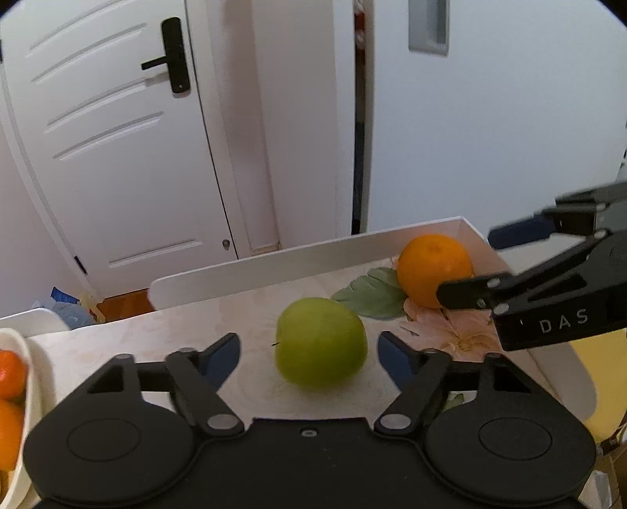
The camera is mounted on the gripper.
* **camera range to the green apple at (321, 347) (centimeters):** 14.7
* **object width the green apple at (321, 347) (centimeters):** 5.0
